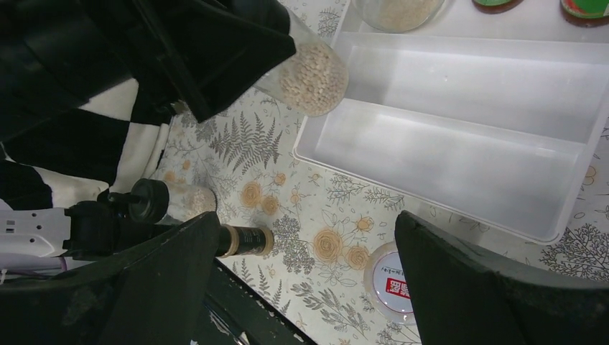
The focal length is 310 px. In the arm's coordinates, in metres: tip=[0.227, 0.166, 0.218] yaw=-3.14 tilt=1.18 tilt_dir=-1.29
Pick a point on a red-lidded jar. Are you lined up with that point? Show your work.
Red-lidded jar: at (580, 17)
Spot straight below the gripper: (420, 230)
Gap right in the image ≈ 0.153 m
Gap up in the image ≈ 0.174 m
Image right, in the arm's axes = (cos(yaw), sin(yaw)) = (cos(-3.14), sin(-3.14)) = (-1.000, -0.002)
Image up, in the arm's axes = (-sin(yaw), cos(yaw)) = (0.002, -1.000)
Move = gap right · image right + gap up · image up = 0.153 · (-1.000, -0.002) + 0.174 · (0.002, -1.000) = (-0.153, -0.174) m
Goal = tip + move = (0.227, 0.166) + (-0.153, -0.174) = (0.074, -0.008) m
Distance to move = √((-0.153)² + (-0.174)²) = 0.232 m
Lined up (within 0.02 m)? 0.232 ≥ 0.02, so no
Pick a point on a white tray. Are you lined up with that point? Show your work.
White tray: at (464, 125)
Spot straight below the gripper: (420, 230)
Gap right in the image ≈ 0.054 m
Gap up in the image ≈ 0.102 m
Image right, in the arm's axes = (cos(yaw), sin(yaw)) = (cos(-3.14), sin(-3.14)) = (-1.000, -0.002)
Image up, in the arm's axes = (-sin(yaw), cos(yaw)) = (0.002, -1.000)
Move = gap right · image right + gap up · image up = 0.054 · (-1.000, -0.002) + 0.102 · (0.002, -1.000) = (-0.054, -0.102) m
Goal = tip + move = (0.227, 0.166) + (-0.054, -0.102) = (0.173, 0.064) m
Distance to move = √((-0.054)² + (-0.102)²) = 0.115 m
Lined up (within 0.02 m)? 0.115 ≥ 0.02, so no
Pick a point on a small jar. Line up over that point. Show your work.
Small jar: at (394, 16)
Spot straight below the gripper: (420, 230)
Gap right in the image ≈ -0.008 m
Gap up in the image ≈ 0.259 m
Image right, in the arm's axes = (cos(yaw), sin(yaw)) = (cos(-3.14), sin(-3.14)) = (-1.000, -0.002)
Image up, in the arm's axes = (-sin(yaw), cos(yaw)) = (0.002, -1.000)
Move = gap right · image right + gap up · image up = -0.008 · (-1.000, -0.002) + 0.259 · (0.002, -1.000) = (0.009, -0.259) m
Goal = tip + move = (0.227, 0.166) + (0.009, -0.259) = (0.236, -0.093) m
Distance to move = √(0.009² + (-0.259)²) = 0.259 m
Already lined up (within 0.02 m)? 0.259 ≥ 0.02, so no
